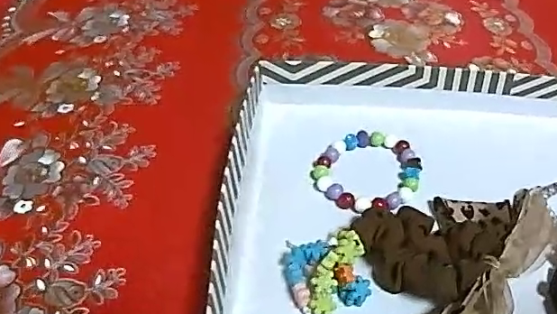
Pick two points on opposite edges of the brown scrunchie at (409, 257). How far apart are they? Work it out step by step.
True size ≈ 4.4 cm
Opposite edges: (424, 298), (432, 216)
Size in pixels = √((432 - 424)² + (298 - 216)²) = 82 px
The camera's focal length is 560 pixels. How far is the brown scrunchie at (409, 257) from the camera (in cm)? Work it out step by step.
Distance from the camera = focal length × true size / size in pixels = 560 × 4.4 / 82 = 30.0 cm
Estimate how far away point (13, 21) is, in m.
0.50
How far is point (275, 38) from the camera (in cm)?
45.7
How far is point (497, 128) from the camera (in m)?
0.38
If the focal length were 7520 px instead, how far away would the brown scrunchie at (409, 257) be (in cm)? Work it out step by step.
Distance from the camera = focal length × true size / size in pixels = 7520 × 4.4 / 82 = 403.5 cm
